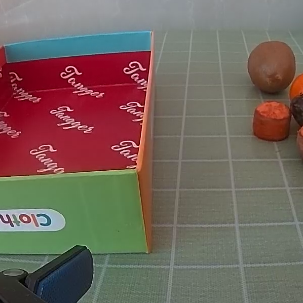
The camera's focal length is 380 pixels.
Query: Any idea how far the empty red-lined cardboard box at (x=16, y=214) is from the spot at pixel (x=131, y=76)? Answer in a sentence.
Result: The distance from the empty red-lined cardboard box at (x=16, y=214) to the spot at pixel (x=131, y=76) is 22.9 centimeters.
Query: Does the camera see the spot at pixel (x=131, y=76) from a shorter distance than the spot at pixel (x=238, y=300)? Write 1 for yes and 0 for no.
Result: 0
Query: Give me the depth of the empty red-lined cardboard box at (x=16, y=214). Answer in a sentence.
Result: Looking through the camera, the empty red-lined cardboard box at (x=16, y=214) is about 18.2 centimeters away.
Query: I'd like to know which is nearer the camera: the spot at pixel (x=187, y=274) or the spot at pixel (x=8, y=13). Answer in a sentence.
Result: For the spot at pixel (x=187, y=274) versus the spot at pixel (x=8, y=13), closer to the camera is the spot at pixel (x=187, y=274).
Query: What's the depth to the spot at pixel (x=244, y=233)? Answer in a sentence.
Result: Relative to the camera, the spot at pixel (x=244, y=233) sits at a depth of 20.6 centimeters.
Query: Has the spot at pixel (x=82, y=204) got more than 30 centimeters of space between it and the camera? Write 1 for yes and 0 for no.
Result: 0
